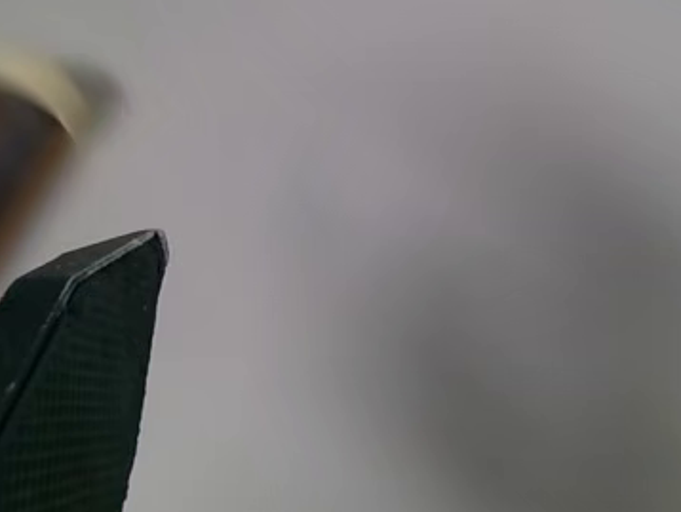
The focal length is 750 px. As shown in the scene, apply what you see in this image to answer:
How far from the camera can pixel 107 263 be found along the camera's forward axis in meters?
0.081

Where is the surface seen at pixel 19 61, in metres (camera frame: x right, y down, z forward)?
(-0.094, -0.057, 0.218)

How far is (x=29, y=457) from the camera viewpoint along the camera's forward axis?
0.209 ft

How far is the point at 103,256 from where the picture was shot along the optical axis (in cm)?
8.3

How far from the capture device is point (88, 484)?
2.94 inches

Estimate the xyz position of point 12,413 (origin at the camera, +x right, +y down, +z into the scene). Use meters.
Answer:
(-0.026, 0.013, 0.062)

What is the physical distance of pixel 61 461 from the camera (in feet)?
0.227

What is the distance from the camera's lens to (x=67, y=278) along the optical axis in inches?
2.91

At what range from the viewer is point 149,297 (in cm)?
9.6

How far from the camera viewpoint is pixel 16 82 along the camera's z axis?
21.6 centimetres

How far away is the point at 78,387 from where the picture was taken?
7.3 cm
